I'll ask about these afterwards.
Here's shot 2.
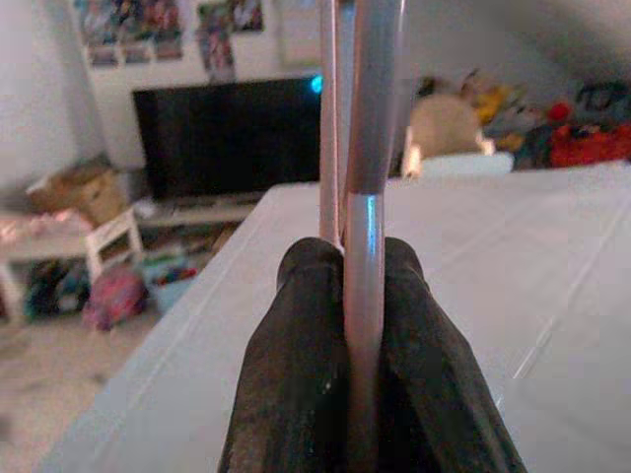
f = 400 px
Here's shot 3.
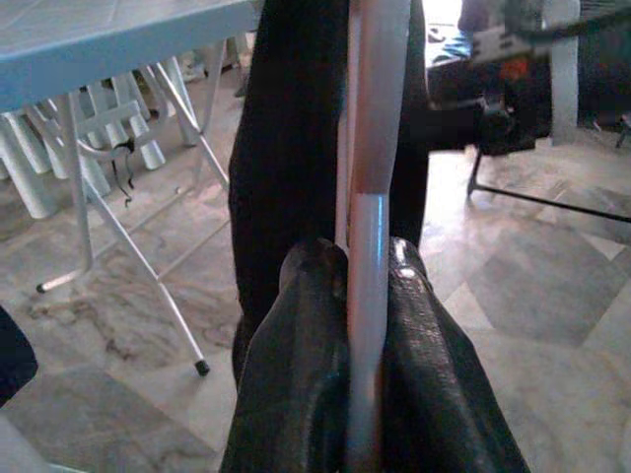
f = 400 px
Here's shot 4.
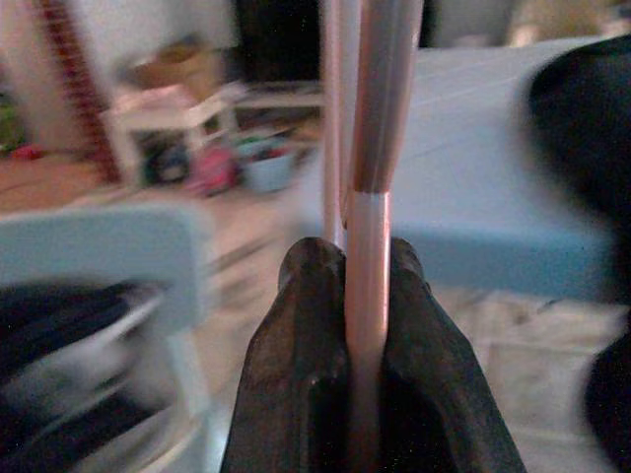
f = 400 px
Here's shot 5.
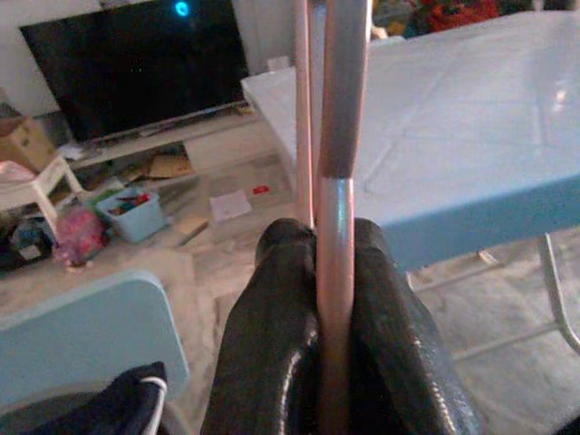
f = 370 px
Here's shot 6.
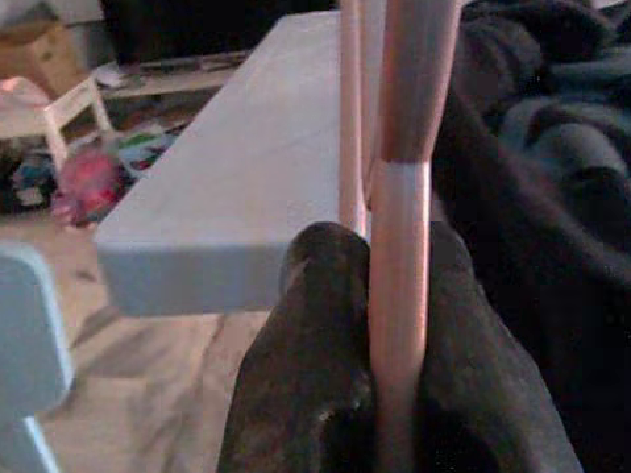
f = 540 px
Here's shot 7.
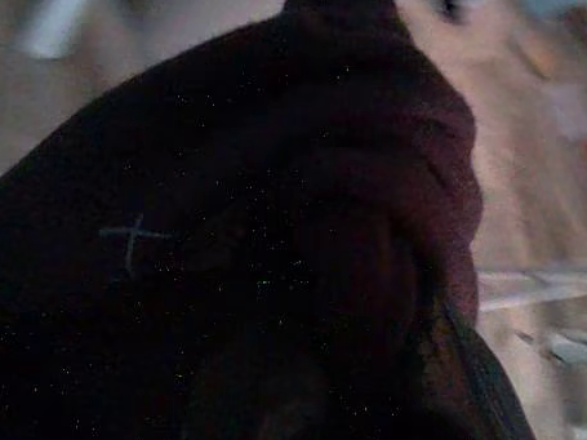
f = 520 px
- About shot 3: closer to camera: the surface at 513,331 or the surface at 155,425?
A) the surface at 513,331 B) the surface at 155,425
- B
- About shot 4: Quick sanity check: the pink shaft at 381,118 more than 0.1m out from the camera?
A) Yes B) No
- B
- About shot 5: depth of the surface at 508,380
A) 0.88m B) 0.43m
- A
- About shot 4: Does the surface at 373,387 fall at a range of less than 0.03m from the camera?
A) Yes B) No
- B
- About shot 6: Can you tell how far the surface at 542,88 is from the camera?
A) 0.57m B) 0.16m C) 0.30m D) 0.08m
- C
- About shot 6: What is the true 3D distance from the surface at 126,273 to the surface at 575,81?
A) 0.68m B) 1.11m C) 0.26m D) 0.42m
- C
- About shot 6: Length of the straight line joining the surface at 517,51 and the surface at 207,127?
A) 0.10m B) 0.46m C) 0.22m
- C
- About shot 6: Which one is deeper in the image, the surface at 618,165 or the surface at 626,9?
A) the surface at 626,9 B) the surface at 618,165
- A
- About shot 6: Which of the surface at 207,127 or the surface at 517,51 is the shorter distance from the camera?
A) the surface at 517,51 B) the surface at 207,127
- A
